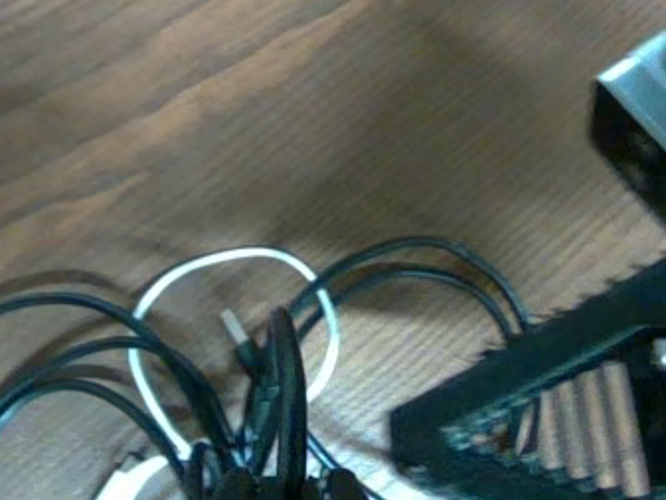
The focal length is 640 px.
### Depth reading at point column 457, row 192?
Around 29.4 centimeters.

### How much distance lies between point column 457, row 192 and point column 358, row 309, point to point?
Around 7.1 centimeters.

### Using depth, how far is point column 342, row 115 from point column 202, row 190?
Around 7.1 centimeters.

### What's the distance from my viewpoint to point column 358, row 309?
Around 27.3 centimeters.

